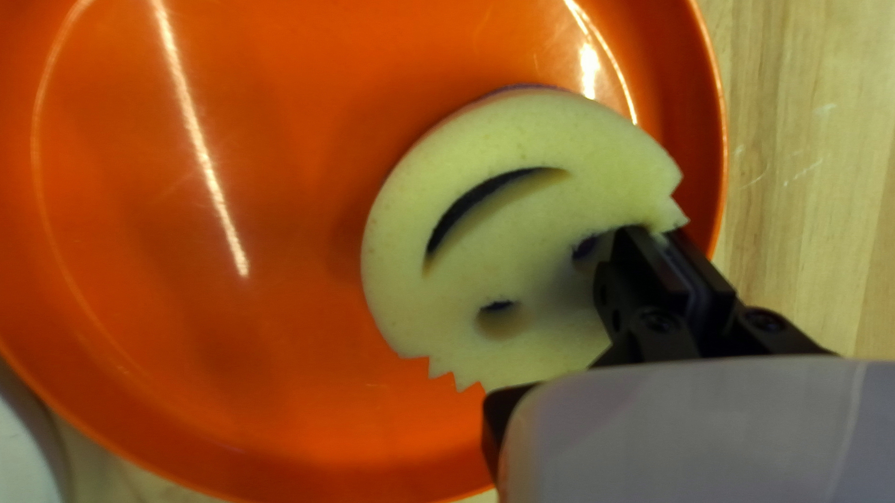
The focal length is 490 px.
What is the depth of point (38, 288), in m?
0.171
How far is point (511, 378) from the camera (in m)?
0.175
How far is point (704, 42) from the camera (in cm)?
14.9
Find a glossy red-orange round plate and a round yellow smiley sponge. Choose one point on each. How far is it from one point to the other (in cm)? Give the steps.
Glossy red-orange round plate: at (212, 119), depth ≈ 16.1 cm
Round yellow smiley sponge: at (536, 172), depth ≈ 14.5 cm
Offset in the image plane ≈ 10.5 cm
Depth offset = 16.1 - 14.5 = 1.6 cm
Straight-line distance = √(offset in the image plane² + depth offset²) = √(10.5² + 1.6²) = 10.6 cm
